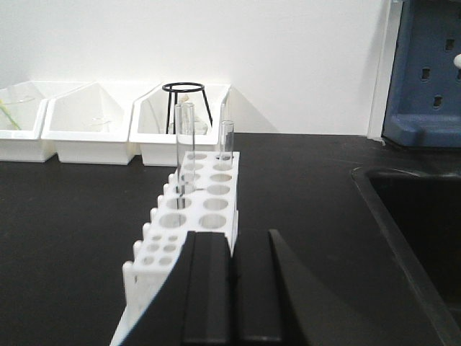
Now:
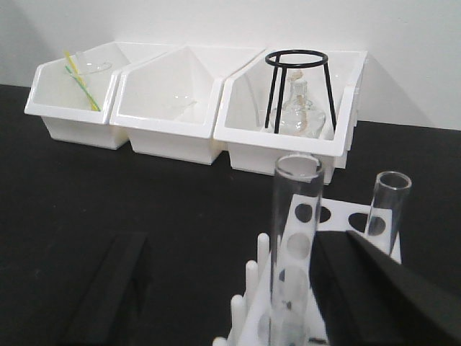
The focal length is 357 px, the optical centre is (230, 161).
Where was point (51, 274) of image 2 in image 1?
[20, 233]
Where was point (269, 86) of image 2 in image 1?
[166, 107]
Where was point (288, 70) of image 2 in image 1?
[178, 94]
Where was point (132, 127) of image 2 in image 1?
[62, 139]
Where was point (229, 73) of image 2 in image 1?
[136, 98]
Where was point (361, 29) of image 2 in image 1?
[224, 69]
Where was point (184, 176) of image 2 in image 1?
[108, 173]
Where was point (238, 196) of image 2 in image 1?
[151, 179]
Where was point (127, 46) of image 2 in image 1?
[42, 84]
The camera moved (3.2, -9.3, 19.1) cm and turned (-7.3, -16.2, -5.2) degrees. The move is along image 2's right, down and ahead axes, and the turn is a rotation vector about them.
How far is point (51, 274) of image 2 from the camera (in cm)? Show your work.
In image 1: (20, 233)
Lens distortion: small
Without the rotation = (20, 233) rotated by (7.3, 16.2, 5.2) degrees = (138, 168)
Shift in y = 168 - 274 = -106 px
Pixels from centre = 168 - 161 = 7 px
Depth = (focal length * move down - pixels from centre * move ahead) / shift = (357 * (-9.3) - 7 * 19.1) / (-106) = (-3320.1 - 133.7) / (-106) = -3453.8 / (-106) = 32.6 cm
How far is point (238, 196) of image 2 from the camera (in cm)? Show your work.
In image 1: (151, 179)
Lens distortion: small
Without the rotation = (151, 179) rotated by (7.3, 16.2, 5.2) degrees = (254, 131)
Shift in y = 131 - 196 = -65 px
Pixels from centre = 131 - 161 = -30 px
Depth = (focal length * move down - pixels from centre * move ahead) / shift = (357 * (-9.3) - (-30) * 19.1) / (-65) = (-3320.1 - (-573)) / (-65) = -2747.1 / (-65) = 42.3 cm
